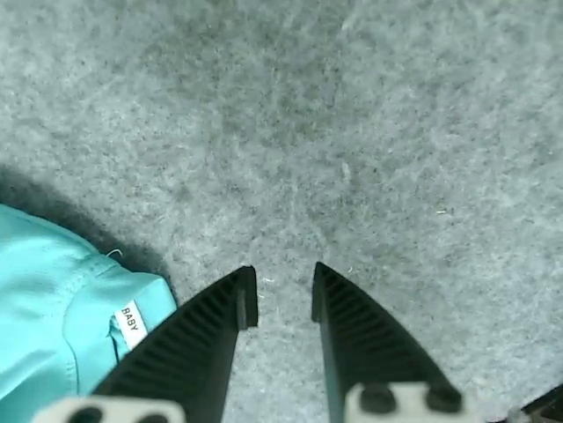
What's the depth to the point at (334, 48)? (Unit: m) approximately 0.143 m
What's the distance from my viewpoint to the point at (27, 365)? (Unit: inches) approximately 6.7 in
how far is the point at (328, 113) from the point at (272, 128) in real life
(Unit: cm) approximately 2.3 cm
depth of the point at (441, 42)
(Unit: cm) approximately 14.4 cm
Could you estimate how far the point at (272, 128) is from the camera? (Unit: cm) approximately 15.6 cm
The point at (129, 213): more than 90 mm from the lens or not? yes
